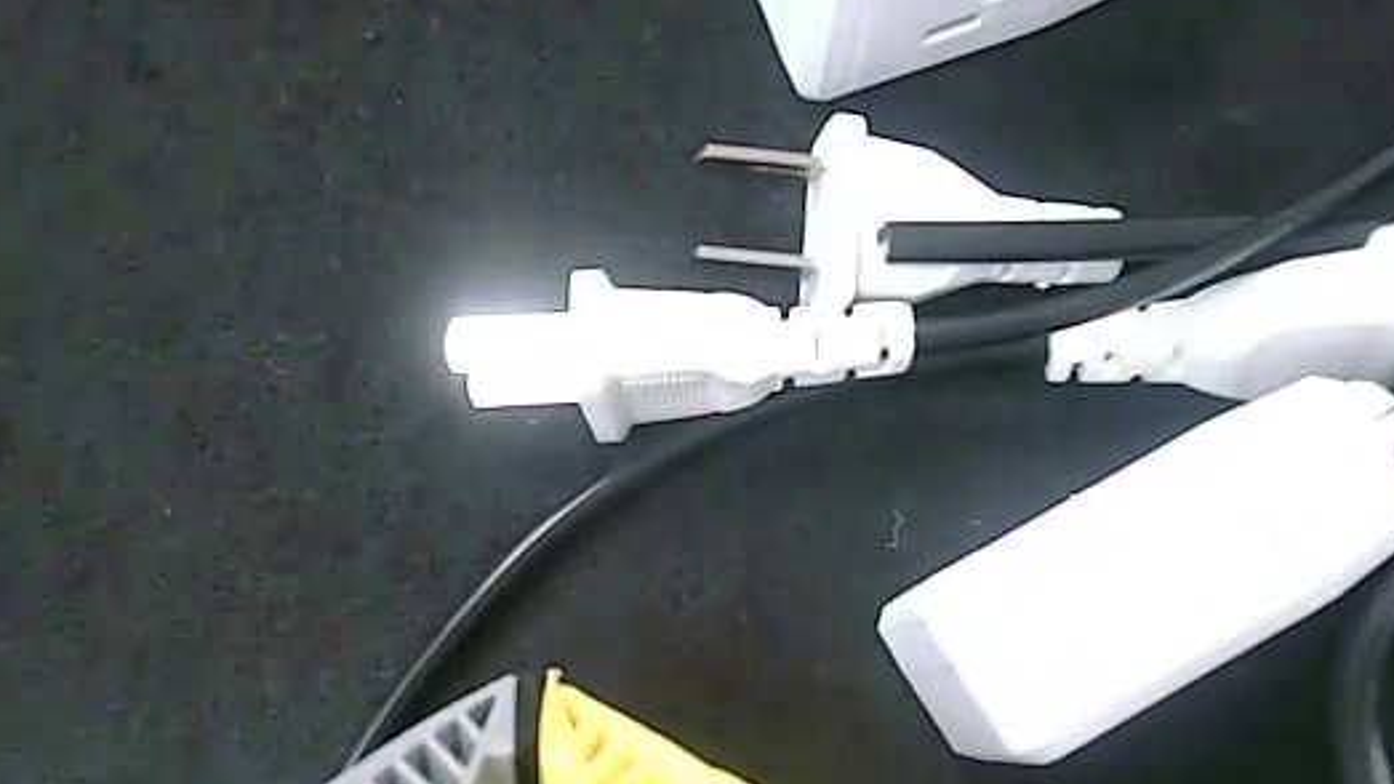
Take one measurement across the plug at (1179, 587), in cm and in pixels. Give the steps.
Real size ≈ 2.0 cm
Opposite edges: (1116, 475), (1222, 663)
Apparent size = √((1222 − 1116)² + (663 − 475)²) = 216 px
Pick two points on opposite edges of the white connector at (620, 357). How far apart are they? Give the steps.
Real size ≈ 4.5 cm
Opposite edges: (445, 338), (832, 382)
Apparent size = √((832 − 445)² + (382 − 338)²) = 389 px
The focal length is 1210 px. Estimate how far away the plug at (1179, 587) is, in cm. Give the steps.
Depth = focal length × real size ÷ apparent size = 1210 × 2.0 ÷ 216 = 11.2 cm
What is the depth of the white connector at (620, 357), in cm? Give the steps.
Depth = focal length × real size ÷ apparent size = 1210 × 4.5 ÷ 389 = 14.0 cm
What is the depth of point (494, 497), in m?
0.151
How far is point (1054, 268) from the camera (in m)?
0.146
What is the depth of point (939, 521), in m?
0.148
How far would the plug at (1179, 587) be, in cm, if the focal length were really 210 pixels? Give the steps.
Depth = focal length × real size ÷ apparent size = 210 × 2.0 ÷ 216 = 1.9 cm
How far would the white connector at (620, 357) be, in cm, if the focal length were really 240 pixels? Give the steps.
Depth = focal length × real size ÷ apparent size = 240 × 4.5 ÷ 389 = 2.8 cm
